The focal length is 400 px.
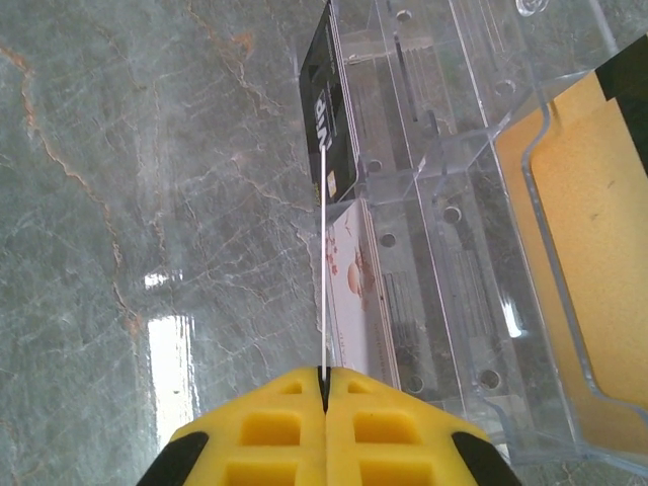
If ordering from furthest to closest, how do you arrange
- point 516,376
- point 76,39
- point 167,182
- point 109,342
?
point 76,39
point 167,182
point 109,342
point 516,376

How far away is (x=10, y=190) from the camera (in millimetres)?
243

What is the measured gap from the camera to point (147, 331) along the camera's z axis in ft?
0.678

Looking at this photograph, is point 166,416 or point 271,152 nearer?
point 166,416

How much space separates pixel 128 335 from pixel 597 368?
0.676 feet

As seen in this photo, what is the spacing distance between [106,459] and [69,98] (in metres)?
0.218

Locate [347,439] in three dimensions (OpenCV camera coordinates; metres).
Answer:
(0.003, 0.031, 0.062)

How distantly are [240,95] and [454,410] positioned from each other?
0.676 feet

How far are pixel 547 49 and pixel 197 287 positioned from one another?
23.2 centimetres

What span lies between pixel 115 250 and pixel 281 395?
0.185 m

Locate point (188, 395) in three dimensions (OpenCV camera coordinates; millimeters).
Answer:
(-69, 77, 195)

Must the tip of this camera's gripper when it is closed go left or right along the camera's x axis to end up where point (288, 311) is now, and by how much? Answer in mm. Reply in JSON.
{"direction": "left", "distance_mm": 21}

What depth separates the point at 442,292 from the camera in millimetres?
190

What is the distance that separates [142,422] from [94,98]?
0.655 feet

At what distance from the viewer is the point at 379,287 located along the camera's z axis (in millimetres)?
152

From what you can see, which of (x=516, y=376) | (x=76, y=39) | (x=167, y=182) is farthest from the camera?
(x=76, y=39)

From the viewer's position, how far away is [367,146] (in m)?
0.216

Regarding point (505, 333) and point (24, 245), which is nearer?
point (505, 333)

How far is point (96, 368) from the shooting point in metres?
0.205

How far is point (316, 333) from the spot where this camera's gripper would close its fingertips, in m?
0.102

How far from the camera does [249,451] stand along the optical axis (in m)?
0.059

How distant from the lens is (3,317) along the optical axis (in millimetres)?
220

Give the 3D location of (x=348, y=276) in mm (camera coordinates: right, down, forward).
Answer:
(9, 16, 172)

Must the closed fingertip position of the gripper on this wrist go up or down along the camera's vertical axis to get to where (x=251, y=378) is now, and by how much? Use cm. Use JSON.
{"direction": "down", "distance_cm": 3.3}

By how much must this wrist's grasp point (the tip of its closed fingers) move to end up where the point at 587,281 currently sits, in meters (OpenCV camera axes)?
(0.068, -0.024, 0.010)

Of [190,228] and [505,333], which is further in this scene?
[190,228]

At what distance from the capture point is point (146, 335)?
8.12 inches
